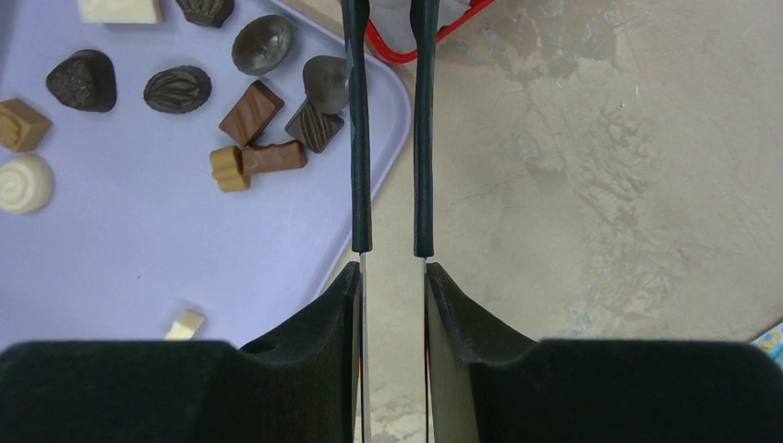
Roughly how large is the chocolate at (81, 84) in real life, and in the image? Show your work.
Physical size ≈ 3.1 cm
Edge pixels: (81, 51), (81, 110)
Apparent size = 110 - 51 = 59 px
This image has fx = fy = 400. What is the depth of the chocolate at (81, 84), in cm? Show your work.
Depth = focal length × physical size / apparent size = 400 × 3.1 / 59 = 21.0 cm
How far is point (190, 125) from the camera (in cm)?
24.1
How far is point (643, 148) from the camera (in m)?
0.28
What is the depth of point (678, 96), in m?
0.27
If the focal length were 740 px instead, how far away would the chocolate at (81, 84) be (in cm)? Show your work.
Depth = focal length × physical size / apparent size = 740 × 3.1 / 59 = 38.9 cm
